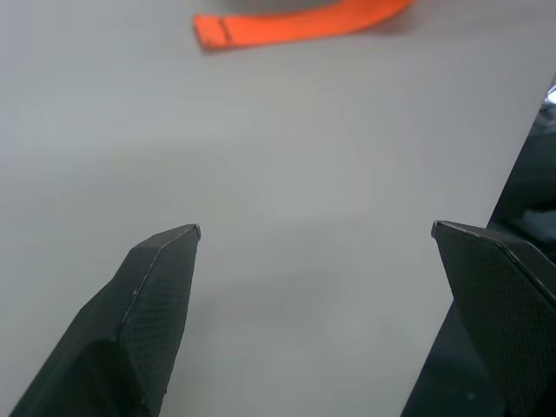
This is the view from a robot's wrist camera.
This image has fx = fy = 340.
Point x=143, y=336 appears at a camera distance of 6.1 centimeters.
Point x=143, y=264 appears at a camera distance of 6.8 centimeters.
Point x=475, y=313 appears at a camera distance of 7.8 centimeters.
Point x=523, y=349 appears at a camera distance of 6.3 centimeters.
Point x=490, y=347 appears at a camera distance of 7.3 centimeters.
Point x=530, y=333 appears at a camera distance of 6.2 centimeters.
